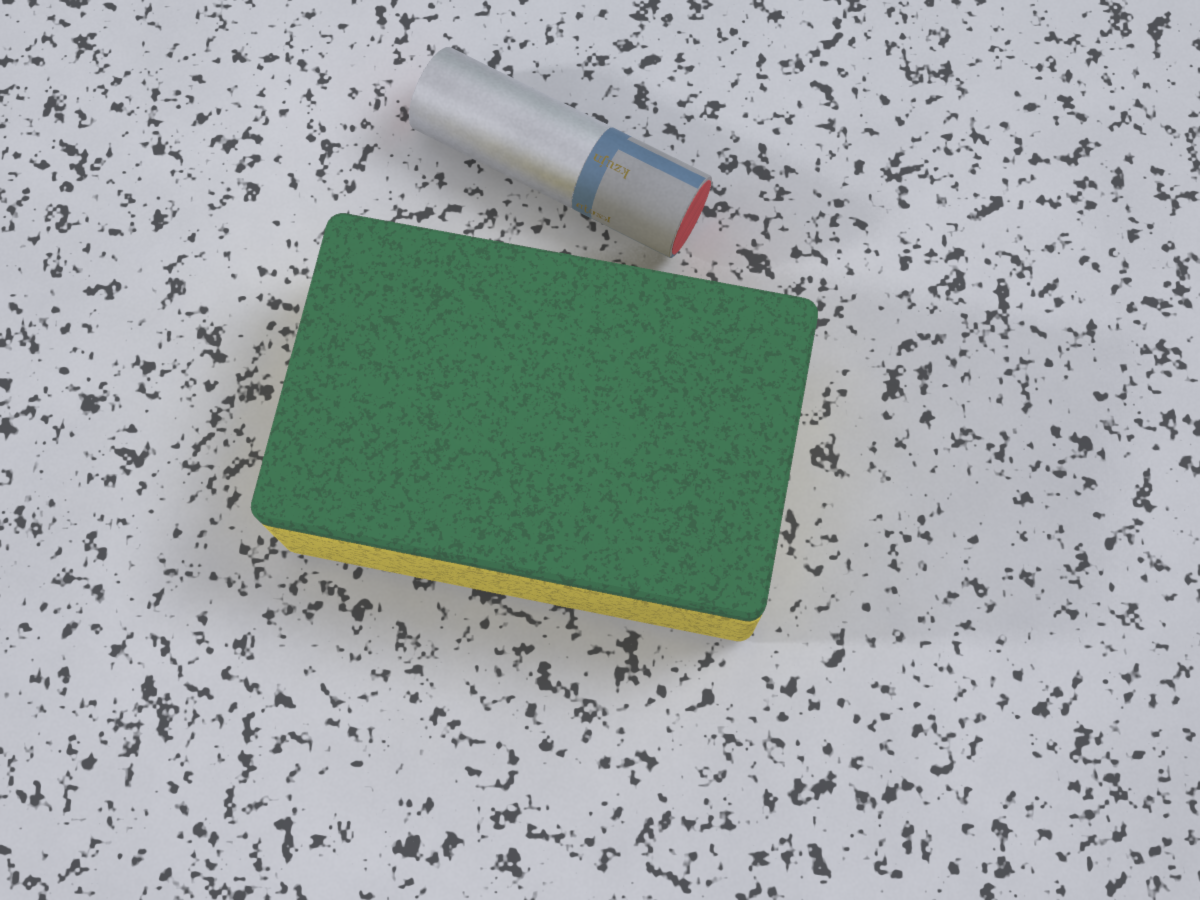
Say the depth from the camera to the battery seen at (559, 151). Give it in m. ~0.352 m
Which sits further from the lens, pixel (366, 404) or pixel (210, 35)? pixel (210, 35)
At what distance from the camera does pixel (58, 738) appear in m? ~0.339 m
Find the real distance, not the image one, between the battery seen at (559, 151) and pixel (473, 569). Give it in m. ~0.099 m
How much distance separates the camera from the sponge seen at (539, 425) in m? ~0.320 m
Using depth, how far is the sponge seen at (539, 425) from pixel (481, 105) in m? ~0.083 m
